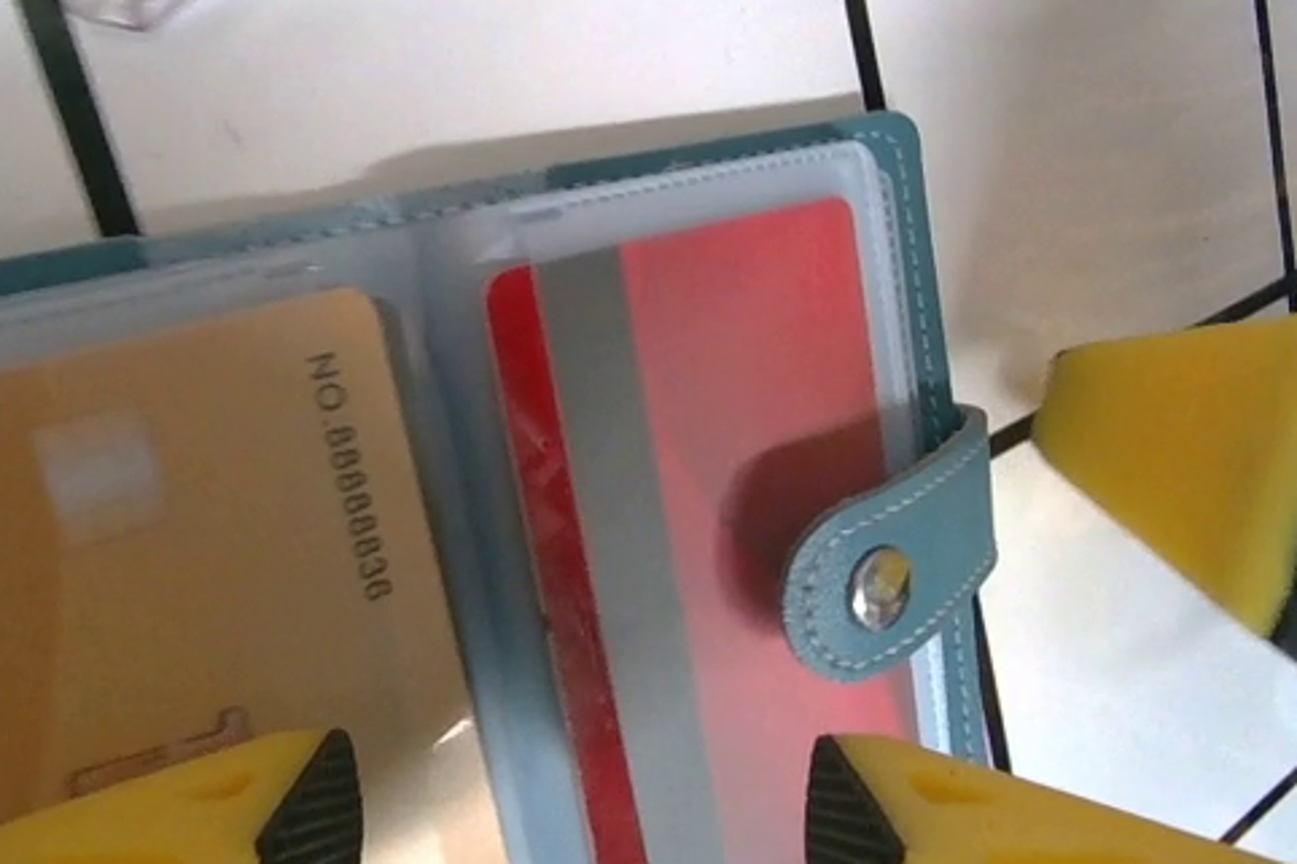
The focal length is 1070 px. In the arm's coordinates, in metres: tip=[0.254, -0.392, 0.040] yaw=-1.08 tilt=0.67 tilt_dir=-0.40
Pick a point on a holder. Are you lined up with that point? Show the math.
Holder: pixel (916, 528)
Where the gripper would land if it went straight down: (485, 714)
Error right in the image ≈ 0.057 m
Error up in the image ≈ 0.015 m
Image right, in the arm's axes = (cos(yaw), sin(yaw)) = (cos(-1.08), sin(-1.08)) = (0.471, -0.882)
Image up, in the arm's axes = (-sin(yaw), cos(yaw)) = (0.882, 0.471)
Move = error right * image right + error up * image up = 0.057 * (0.471, -0.882) + 0.015 * (0.882, 0.471) = (0.040, -0.043) m
Goal = tip + move = (0.254, -0.392) + (0.040, -0.043) = (0.294, -0.435) m
Distance to move = sqrt(0.040^2 + (-0.043)^2) = 0.059 m
Lined up (within 0.02 m)? 0.059 >= 0.02, so no
